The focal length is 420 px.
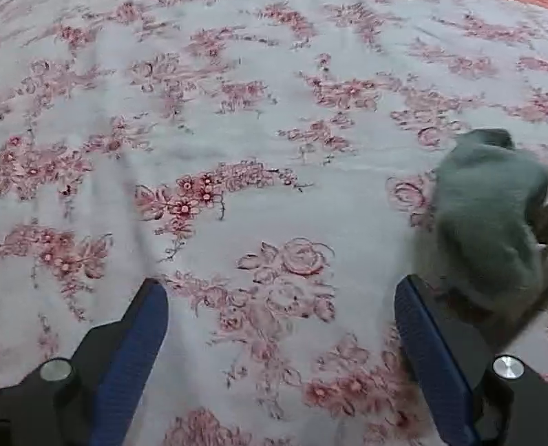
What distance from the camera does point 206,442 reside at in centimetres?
11.9

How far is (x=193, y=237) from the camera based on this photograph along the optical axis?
16.4 cm

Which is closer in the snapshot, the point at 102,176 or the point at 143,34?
the point at 102,176

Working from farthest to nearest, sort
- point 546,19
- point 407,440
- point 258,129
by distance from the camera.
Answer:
1. point 546,19
2. point 258,129
3. point 407,440

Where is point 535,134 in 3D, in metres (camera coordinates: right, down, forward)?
(0.153, -0.049, 0.211)

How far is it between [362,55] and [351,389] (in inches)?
7.84

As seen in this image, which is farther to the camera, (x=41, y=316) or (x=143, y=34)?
(x=143, y=34)

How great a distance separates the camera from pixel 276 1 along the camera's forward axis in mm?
288

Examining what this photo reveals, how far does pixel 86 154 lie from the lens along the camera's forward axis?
7.40 inches

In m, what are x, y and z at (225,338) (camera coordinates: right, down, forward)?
(-0.017, 0.040, 0.140)

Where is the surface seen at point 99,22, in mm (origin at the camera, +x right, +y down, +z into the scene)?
(-130, -144, 267)

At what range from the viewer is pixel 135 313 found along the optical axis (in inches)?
3.97

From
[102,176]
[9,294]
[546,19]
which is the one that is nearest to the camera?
[9,294]

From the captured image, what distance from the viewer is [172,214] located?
0.558 ft

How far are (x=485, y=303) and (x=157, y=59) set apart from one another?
0.22 meters

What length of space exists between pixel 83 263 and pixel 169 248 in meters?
0.04

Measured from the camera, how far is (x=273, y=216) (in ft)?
0.56

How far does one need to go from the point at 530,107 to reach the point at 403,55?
0.296ft

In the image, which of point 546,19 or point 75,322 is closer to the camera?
point 75,322

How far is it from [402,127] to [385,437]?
149 mm

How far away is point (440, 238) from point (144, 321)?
0.10 meters

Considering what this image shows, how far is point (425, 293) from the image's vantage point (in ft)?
0.34

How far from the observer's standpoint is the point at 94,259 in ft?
0.51
